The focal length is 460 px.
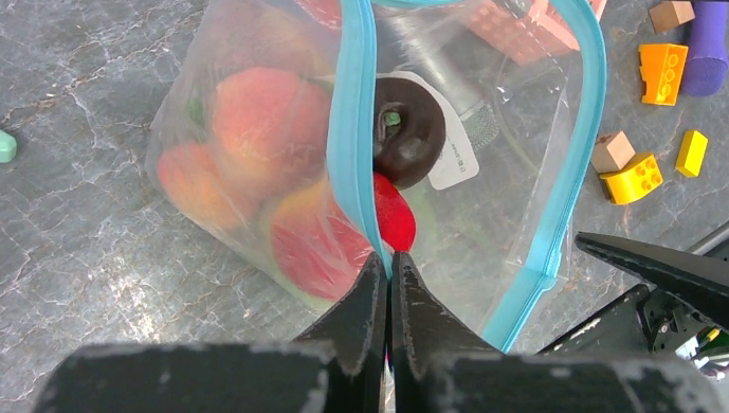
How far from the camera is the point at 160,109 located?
1.110 ft

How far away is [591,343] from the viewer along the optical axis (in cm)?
45.8

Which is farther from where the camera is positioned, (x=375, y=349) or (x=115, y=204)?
(x=115, y=204)

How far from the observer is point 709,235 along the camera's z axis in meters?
0.528

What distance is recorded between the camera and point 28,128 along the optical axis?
0.313 m

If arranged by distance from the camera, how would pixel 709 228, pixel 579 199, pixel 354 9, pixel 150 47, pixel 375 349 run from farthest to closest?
pixel 709 228, pixel 579 199, pixel 150 47, pixel 354 9, pixel 375 349

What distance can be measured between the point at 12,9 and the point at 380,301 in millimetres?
347

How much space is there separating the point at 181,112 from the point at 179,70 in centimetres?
3.6

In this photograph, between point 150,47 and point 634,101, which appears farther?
point 634,101

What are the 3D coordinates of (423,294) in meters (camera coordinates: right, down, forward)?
(0.014, 0.021, 0.107)

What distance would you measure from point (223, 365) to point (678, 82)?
59.4 centimetres

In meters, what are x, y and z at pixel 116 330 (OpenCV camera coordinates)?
(-0.169, 0.085, 0.325)

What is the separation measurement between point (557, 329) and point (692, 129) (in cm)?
30.2

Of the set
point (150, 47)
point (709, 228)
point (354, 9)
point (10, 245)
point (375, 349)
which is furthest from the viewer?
point (709, 228)

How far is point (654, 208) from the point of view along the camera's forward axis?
1.629ft

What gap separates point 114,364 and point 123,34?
358 millimetres

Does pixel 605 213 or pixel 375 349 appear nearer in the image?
pixel 375 349

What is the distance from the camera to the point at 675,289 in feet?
0.441

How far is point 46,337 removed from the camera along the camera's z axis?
1.026 ft

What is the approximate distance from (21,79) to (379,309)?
1.080ft

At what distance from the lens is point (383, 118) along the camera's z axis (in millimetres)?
239

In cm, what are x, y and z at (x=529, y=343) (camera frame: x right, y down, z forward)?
(16.1, 13.3, 43.5)

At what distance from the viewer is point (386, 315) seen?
103 millimetres
